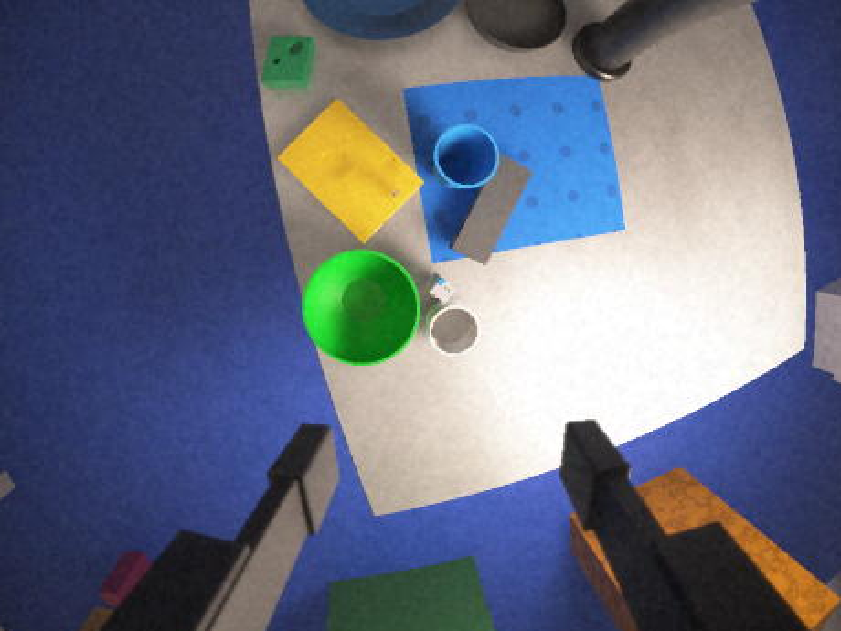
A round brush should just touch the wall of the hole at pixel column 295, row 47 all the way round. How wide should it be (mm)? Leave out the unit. 20
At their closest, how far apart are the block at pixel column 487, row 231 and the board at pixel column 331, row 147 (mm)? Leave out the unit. 63
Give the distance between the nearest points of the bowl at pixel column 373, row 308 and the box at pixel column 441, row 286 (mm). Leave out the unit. 11
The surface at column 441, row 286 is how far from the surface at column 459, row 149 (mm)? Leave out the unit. 164
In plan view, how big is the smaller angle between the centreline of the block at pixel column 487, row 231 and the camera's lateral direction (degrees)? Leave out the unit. 63
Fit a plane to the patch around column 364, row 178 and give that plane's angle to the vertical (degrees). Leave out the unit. 90
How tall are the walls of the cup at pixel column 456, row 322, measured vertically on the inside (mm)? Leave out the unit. 45
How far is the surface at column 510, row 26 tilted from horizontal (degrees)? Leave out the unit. 0
